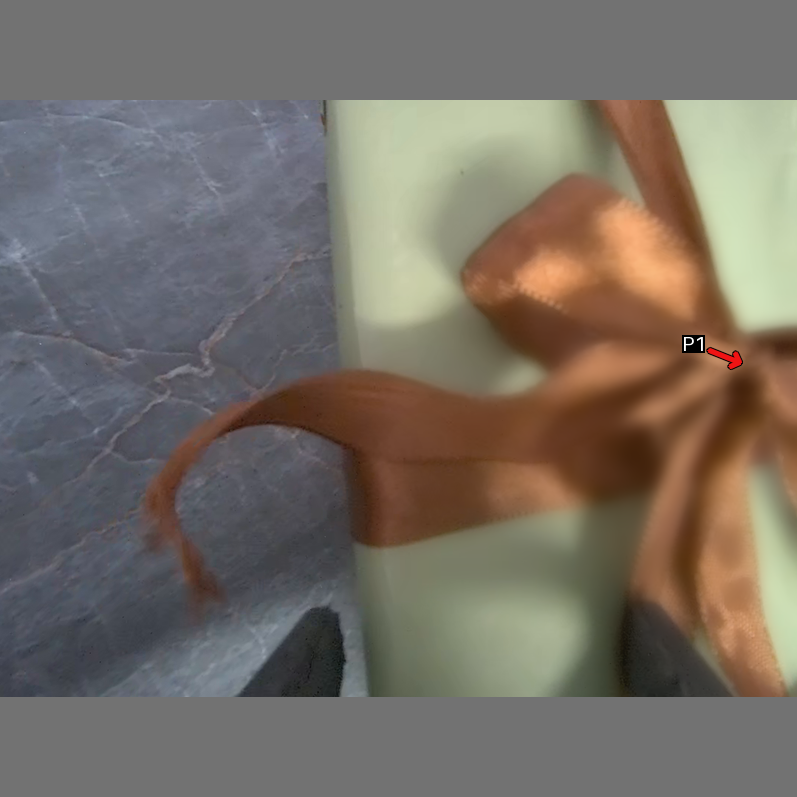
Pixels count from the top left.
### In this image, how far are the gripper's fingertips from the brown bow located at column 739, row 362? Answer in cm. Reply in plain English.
Distance is 7.3 centimetres.

